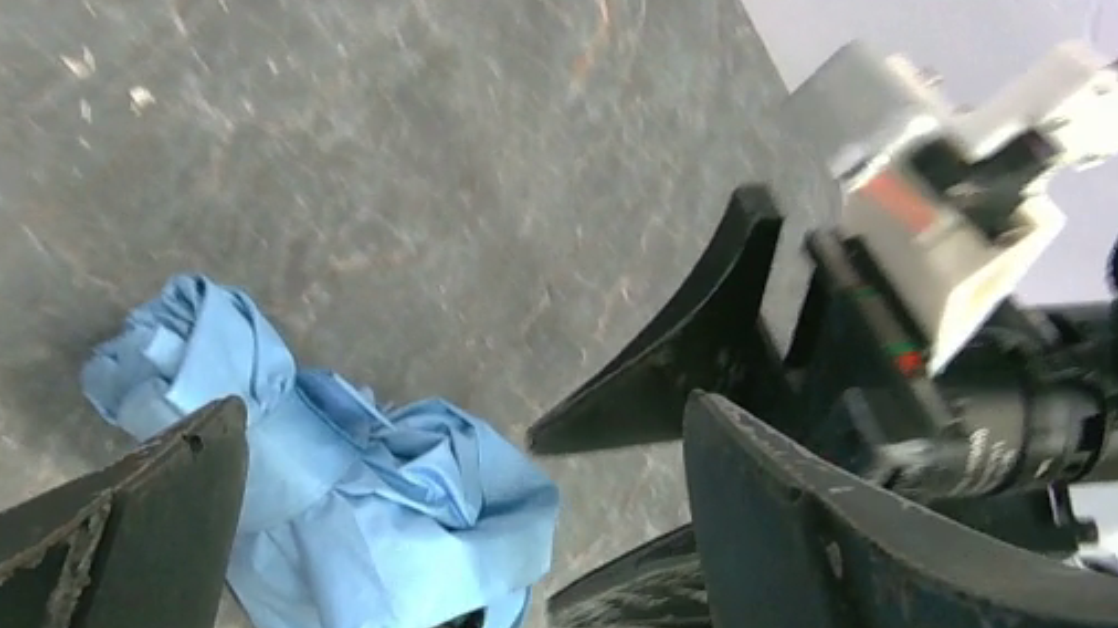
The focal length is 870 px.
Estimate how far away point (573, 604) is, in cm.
26.2
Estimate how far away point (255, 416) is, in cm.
25.9
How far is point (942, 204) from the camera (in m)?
0.20
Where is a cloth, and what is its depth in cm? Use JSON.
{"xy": [389, 522], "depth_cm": 26.2}
